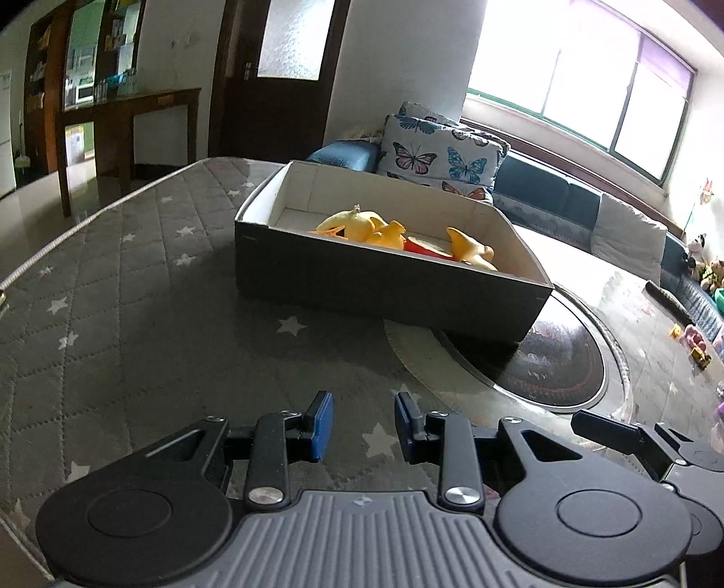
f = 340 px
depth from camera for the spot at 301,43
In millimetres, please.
It's roughly 1751 mm from the lens.

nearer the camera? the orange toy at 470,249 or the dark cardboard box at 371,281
The dark cardboard box is closest.

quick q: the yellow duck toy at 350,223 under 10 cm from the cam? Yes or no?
no

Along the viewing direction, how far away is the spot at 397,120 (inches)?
Close to 58 in.

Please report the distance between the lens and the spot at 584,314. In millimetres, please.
It's roughly 396 mm from the lens.

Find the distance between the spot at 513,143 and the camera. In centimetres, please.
That's 190 cm.

